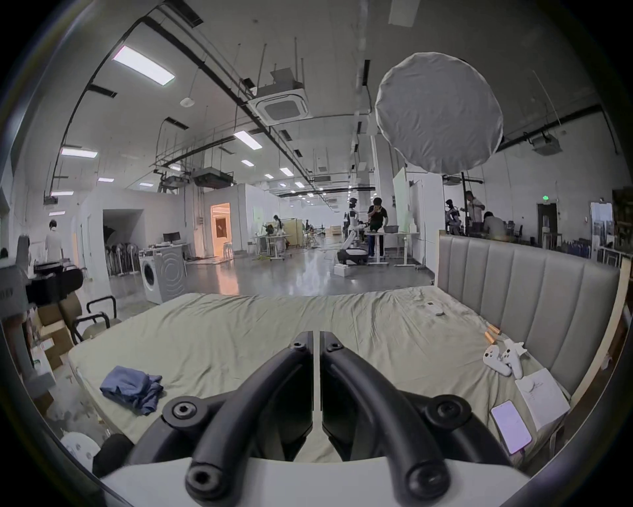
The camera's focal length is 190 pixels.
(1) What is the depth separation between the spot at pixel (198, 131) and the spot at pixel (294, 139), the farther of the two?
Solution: ~1.98 m
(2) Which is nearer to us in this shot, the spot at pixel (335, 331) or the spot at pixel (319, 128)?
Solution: the spot at pixel (335, 331)
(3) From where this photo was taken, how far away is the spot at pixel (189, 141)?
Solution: ~5.67 m
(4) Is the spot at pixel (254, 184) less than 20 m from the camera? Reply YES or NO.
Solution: YES
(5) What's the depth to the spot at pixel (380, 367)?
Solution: ~0.50 m
